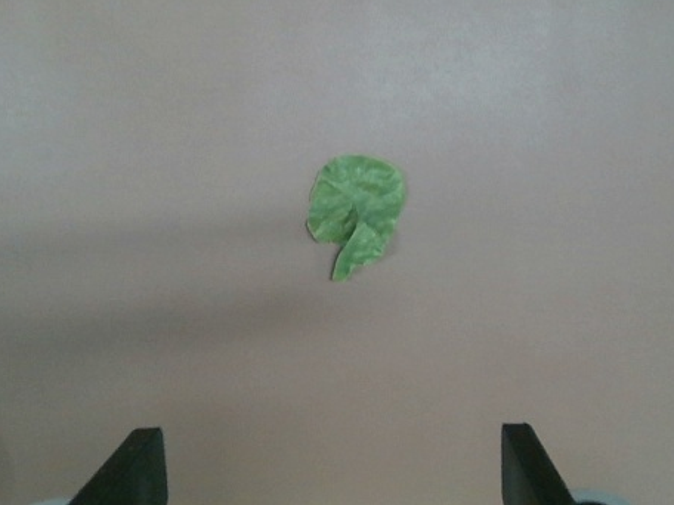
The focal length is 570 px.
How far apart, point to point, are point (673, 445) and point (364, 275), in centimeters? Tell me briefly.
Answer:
The straight-line distance between point (673, 445) and point (364, 275) is 43.3 cm.
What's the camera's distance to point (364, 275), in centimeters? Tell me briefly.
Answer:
The depth of point (364, 275) is 65.3 cm.
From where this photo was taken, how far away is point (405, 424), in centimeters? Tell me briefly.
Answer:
From the lens, point (405, 424) is about 68.8 cm away.
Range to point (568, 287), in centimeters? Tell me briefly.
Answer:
Point (568, 287) has a depth from the camera of 64.4 cm.
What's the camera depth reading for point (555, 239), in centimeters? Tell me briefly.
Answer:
The distance from the camera to point (555, 239) is 63.3 cm.
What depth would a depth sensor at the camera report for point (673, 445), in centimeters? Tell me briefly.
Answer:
Looking through the camera, point (673, 445) is about 67.8 cm away.
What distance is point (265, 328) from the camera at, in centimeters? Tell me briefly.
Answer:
Looking through the camera, point (265, 328) is about 67.2 cm away.
